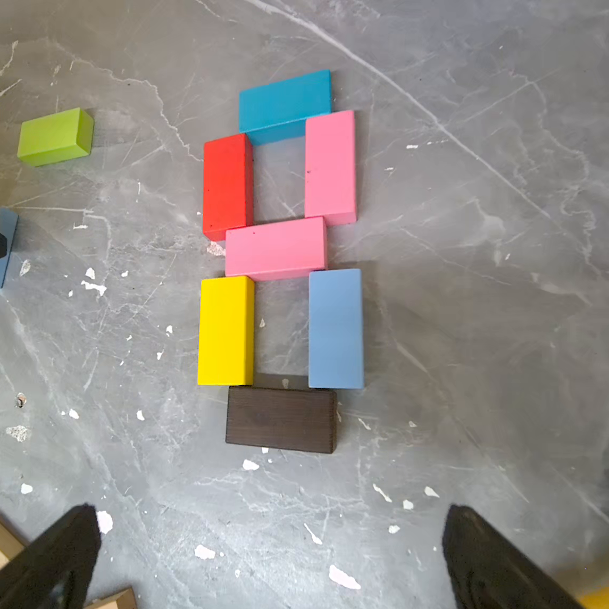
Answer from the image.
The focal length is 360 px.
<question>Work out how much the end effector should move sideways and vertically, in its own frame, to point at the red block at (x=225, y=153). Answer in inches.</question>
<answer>Left: 1.0 inches; up: 2.9 inches</answer>
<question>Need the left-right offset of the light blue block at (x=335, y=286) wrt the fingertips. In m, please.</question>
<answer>Right: 0.038 metres</answer>
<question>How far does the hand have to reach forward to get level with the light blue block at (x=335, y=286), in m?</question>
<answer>About 0.120 metres</answer>
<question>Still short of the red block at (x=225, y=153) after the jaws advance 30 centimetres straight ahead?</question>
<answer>No</answer>
